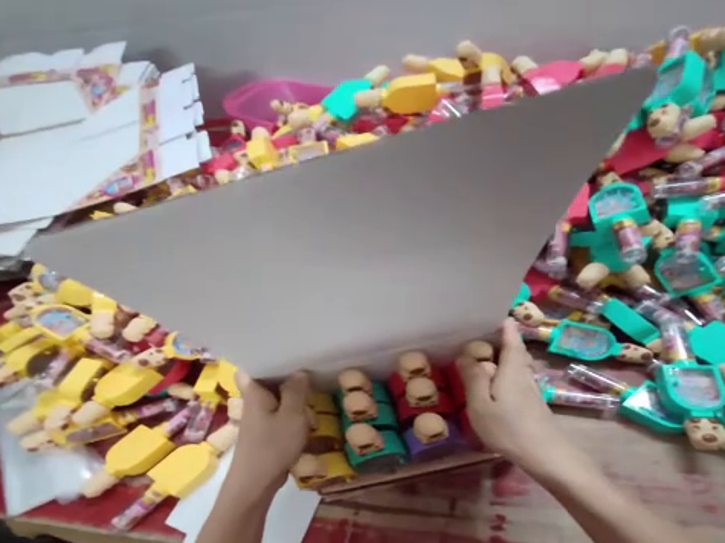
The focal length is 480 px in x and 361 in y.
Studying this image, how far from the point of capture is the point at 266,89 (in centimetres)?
116.5

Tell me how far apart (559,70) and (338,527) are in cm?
77.6

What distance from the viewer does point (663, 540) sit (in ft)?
0.820

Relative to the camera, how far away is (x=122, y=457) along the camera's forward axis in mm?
500

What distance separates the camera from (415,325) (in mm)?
354

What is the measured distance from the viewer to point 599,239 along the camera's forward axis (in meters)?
0.574

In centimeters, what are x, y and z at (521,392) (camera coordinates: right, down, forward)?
(11.7, 11.8, 33.4)

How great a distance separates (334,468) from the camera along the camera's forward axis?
0.356 metres

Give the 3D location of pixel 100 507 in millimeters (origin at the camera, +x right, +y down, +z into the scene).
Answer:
(-298, 353, 476)

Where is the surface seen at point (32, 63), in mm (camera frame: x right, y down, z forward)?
(-614, -487, 1034)

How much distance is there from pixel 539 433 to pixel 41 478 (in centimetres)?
56.7

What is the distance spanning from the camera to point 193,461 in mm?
491

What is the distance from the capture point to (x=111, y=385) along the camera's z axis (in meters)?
0.541

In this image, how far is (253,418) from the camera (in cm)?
33.2

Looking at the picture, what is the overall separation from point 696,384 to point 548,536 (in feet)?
0.837
